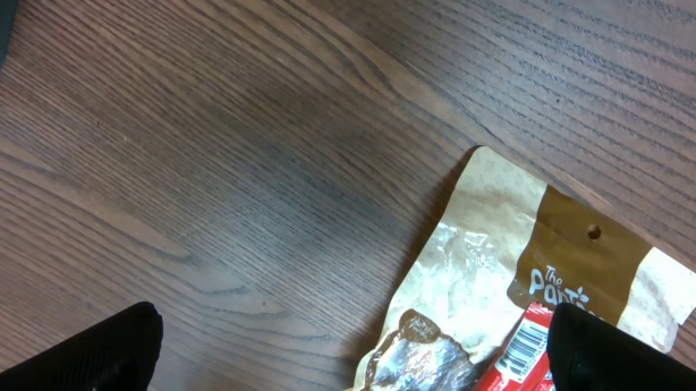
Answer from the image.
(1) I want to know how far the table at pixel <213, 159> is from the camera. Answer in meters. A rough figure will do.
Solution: Its depth is about 0.21 m.
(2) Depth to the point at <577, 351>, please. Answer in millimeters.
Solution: The point at <577, 351> sits about 76 mm away.
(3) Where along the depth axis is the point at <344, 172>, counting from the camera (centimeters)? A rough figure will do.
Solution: Depth: 20 cm.
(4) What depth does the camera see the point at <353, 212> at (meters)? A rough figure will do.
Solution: 0.21 m, roughly.
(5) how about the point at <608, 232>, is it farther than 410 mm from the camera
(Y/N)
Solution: N
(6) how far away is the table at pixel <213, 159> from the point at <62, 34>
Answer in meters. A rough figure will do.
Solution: Roughly 0.10 m in a straight line.
